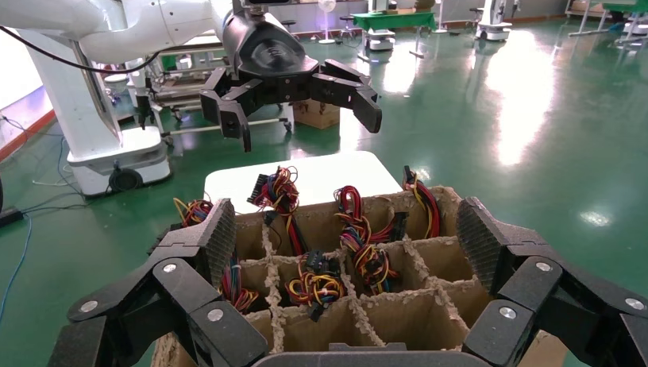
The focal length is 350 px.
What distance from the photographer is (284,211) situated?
1.601 feet

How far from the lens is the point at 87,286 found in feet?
5.601

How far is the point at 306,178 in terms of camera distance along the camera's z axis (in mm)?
1096

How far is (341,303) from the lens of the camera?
0.373m

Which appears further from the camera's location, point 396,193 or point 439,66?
point 439,66

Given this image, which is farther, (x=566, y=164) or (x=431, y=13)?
(x=431, y=13)

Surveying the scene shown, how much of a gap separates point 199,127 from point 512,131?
9.434 feet

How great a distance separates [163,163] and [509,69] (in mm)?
4480

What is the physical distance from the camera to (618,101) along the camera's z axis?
3.582 m

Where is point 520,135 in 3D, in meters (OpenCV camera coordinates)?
(1.689, -0.413, 2.982)

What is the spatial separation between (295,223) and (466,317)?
0.250 m

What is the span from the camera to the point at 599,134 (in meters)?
2.948

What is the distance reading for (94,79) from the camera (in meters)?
2.076

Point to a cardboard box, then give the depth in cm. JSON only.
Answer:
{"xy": [428, 305], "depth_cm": 38.8}

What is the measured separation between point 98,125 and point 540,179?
9.749 feet

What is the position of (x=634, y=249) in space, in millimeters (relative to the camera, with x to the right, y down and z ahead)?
(1628, 344, 1803)

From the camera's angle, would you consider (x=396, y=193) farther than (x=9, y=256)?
No

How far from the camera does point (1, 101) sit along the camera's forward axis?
3367 millimetres
